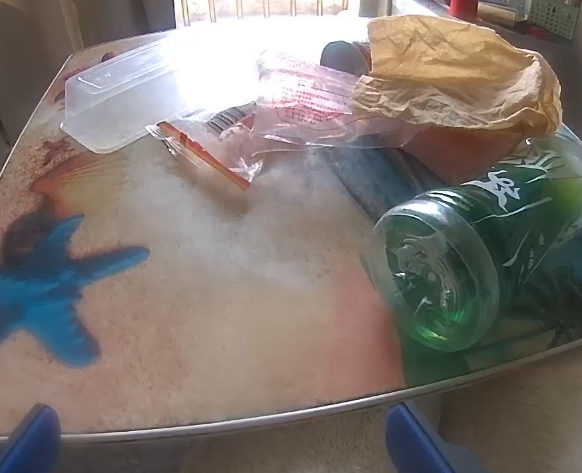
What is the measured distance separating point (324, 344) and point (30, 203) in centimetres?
24.1

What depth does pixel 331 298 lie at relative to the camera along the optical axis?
0.213 m

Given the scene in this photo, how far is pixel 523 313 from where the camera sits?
0.209 m

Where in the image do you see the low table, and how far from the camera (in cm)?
[194,337], 19.4 cm

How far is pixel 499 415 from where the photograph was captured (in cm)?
17.9

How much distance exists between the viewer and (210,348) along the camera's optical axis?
19.0cm

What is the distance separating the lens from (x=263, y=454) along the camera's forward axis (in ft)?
0.548

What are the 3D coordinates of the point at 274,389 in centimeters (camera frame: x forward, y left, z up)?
(17.7, 0.7, -6.9)

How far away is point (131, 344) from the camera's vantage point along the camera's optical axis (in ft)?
0.623

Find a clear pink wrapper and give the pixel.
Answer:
(307, 104)

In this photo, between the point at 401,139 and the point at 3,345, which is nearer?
the point at 3,345

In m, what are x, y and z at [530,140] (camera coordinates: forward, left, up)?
(0.221, -0.151, 0.064)

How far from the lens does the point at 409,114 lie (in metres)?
0.241

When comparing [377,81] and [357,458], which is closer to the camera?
[357,458]

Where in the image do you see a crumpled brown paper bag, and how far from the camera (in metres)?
(454, 70), 0.269 metres

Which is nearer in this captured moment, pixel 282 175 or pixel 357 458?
pixel 357 458

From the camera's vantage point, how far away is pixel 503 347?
19.3 cm

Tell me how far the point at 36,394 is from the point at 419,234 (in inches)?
7.72

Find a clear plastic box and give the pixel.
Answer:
[115, 104]

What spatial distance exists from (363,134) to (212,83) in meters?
0.207

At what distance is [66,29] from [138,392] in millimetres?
1207

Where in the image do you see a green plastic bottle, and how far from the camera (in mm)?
[481, 243], 150 mm
